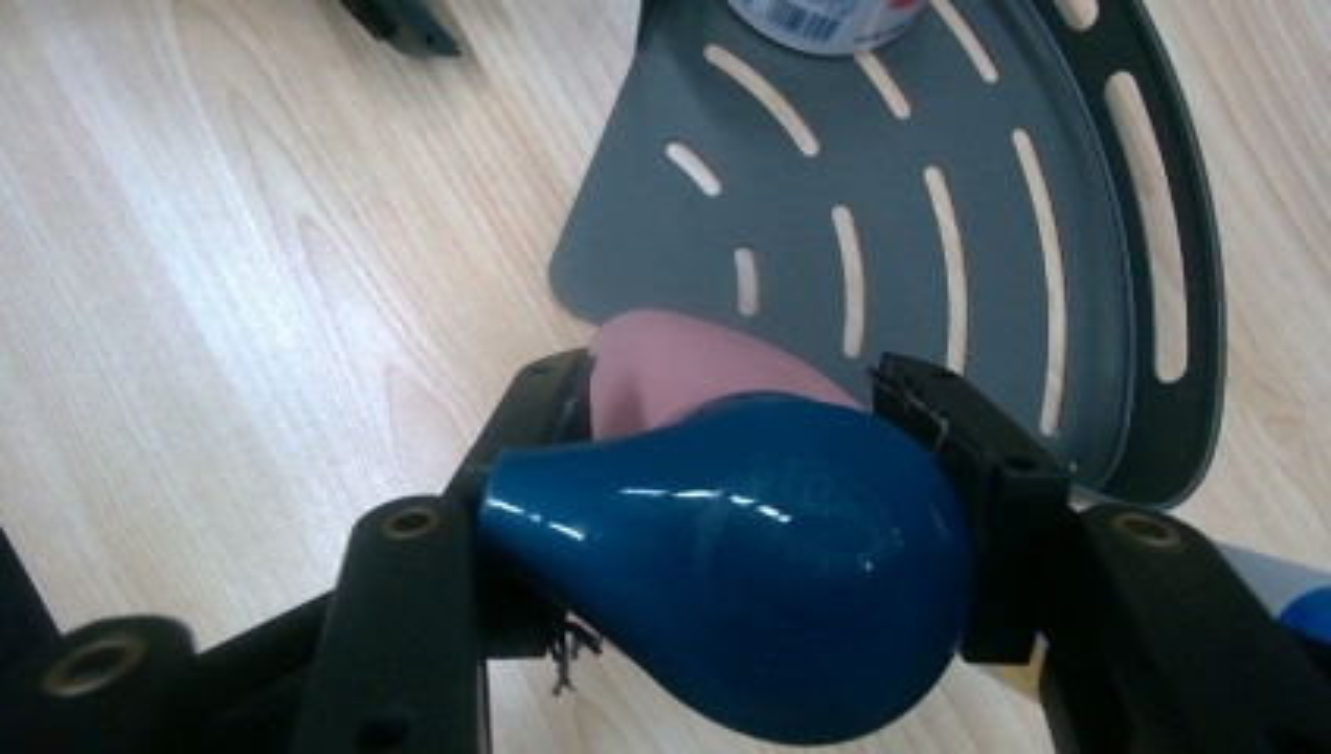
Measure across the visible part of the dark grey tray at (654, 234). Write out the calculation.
True size ≈ 21.4 cm
Opposite edges: (628, 77), (1222, 288)
Size in pixels = √((1222 - 628)² + (288 - 77)²) = 630 px
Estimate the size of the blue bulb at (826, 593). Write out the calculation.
True size ≈ 4.2 cm
Opposite edges: (629, 438), (935, 679)
Size in pixels = √((935 - 629)² + (679 - 438)²) = 390 px
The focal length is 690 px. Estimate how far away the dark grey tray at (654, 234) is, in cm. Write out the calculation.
Distance = focal length × true size / size in pixels = 690 × 21.4 / 630 = 23.4 cm
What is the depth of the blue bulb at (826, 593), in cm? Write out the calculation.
Distance = focal length × true size / size in pixels = 690 × 4.2 / 390 = 7.4 cm
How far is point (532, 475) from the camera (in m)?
0.075
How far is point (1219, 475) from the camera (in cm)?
26.1
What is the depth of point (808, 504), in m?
0.070
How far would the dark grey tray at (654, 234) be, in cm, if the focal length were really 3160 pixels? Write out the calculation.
Distance = focal length × true size / size in pixels = 3160 × 21.4 / 630 = 107.3 cm
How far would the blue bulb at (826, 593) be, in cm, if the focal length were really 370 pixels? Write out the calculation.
Distance = focal length × true size / size in pixels = 370 × 4.2 / 390 = 4.0 cm
